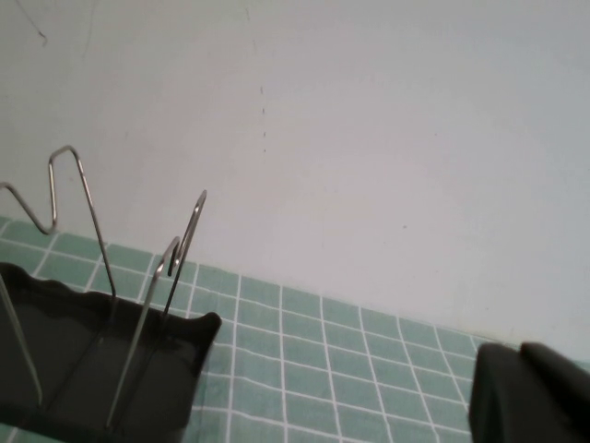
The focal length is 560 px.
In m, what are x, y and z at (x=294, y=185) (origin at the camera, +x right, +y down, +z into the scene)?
(0.001, -0.052, 0.604)

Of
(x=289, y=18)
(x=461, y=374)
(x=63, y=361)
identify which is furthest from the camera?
(x=461, y=374)

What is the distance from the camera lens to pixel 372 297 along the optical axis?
680mm

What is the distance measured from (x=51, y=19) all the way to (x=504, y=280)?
561 millimetres

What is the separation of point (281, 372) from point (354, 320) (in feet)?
0.497

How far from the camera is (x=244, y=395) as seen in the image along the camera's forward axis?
480mm

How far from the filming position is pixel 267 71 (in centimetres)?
54.4

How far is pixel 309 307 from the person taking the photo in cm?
63.9

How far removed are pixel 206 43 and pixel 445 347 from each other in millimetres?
432

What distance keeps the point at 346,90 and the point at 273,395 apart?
29.9cm

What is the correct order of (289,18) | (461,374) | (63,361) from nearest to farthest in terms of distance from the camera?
(63,361)
(289,18)
(461,374)

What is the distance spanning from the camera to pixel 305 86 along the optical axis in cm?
55.2

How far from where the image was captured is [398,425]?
0.517 meters

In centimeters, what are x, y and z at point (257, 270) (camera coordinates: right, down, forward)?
(-4.2, 4.4, 65.4)

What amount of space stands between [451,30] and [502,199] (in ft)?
0.646

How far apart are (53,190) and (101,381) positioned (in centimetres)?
24.0

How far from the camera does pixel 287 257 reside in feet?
2.122

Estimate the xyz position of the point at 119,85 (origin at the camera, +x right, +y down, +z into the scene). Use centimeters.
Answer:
(-16.8, -14.3, 54.5)

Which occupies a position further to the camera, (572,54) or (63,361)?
(572,54)

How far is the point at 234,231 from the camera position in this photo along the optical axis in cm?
62.7

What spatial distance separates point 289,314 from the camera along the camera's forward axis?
611 millimetres

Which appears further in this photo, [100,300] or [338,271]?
[338,271]
